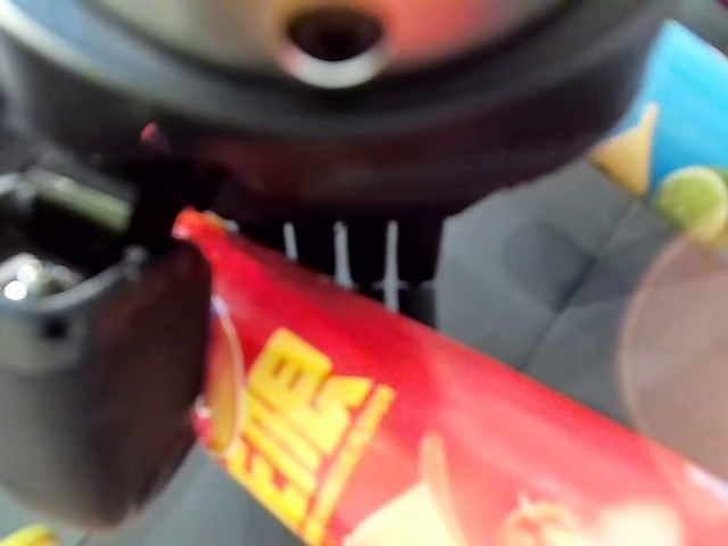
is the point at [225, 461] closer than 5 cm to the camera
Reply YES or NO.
NO
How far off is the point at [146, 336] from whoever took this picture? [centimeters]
I'd say 6.8 cm.
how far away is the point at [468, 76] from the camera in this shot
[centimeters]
The camera is 4.9 cm from the point at [468, 76].
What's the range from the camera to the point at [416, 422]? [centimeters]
That's 7.6 cm.
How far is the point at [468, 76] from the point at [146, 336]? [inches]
My estimate is 2.9 in.
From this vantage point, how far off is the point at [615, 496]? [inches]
Roughly 2.6 in.
